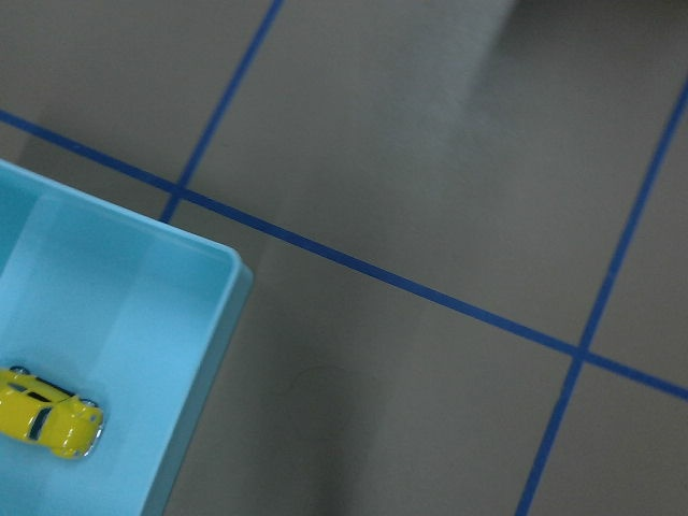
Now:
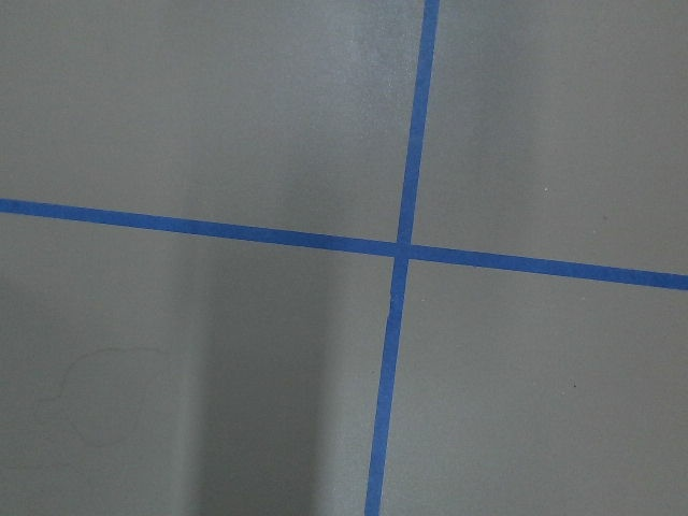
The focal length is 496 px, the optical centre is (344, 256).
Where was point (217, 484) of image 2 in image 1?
[342, 457]
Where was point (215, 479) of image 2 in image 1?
[340, 453]
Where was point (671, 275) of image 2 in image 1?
out of view
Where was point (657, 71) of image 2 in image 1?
out of view
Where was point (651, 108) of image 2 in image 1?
out of view
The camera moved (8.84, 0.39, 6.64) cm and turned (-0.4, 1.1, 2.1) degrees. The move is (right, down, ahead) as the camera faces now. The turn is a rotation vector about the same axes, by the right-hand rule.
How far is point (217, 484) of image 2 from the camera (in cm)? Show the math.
In image 1: (342, 457)
Lens distortion: small
Corrected for the turn = (342, 457) rotated by (0.4, -1.1, -2.1) degrees = (340, 453)
Shift in x = 340 - 217 = 123 px
Pixels from centre = 340 - 344 = -4 px
Depth = (focal length * move right - pixels from centre * move ahead) / shift = (496 * 8.84 - (-4) * 6.64) / 123 = (4384.64 - (-26.56)) / 123 = 4411.2 / 123 = 35.9 cm
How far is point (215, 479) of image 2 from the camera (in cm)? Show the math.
In image 1: (340, 453)
Lens distortion: small
Corrected for the turn = (340, 453) rotated by (0.4, -1.1, -2.1) degrees = (338, 449)
Shift in x = 338 - 215 = 123 px
Pixels from centre = 338 - 344 = -6 px
Depth = (focal length * move right - pixels from centre * move ahead) / shift = (496 * 8.84 - (-6) * 6.64) / 123 = (4384.64 - (-39.84)) / 123 = 4424.48 / 123 = 36.0 cm
